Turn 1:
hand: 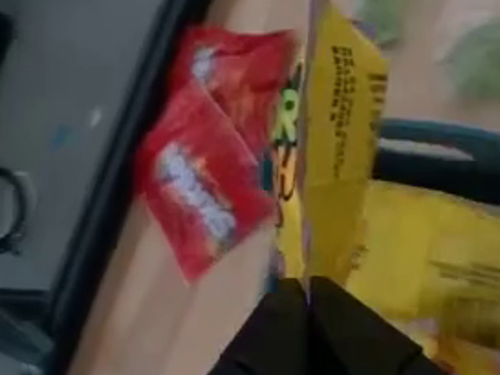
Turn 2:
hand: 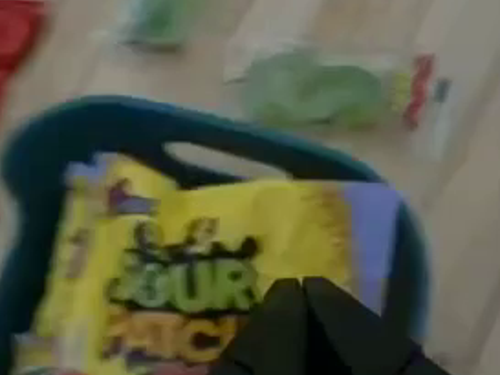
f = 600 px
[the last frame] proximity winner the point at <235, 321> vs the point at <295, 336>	point at <295, 336>
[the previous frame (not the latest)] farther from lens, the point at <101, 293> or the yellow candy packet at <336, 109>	point at <101, 293>
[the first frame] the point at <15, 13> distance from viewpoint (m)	2.273
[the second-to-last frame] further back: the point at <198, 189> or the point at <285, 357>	point at <198, 189>
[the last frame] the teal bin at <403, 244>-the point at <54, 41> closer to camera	teal bin at <403, 244>
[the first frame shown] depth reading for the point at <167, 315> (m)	0.304
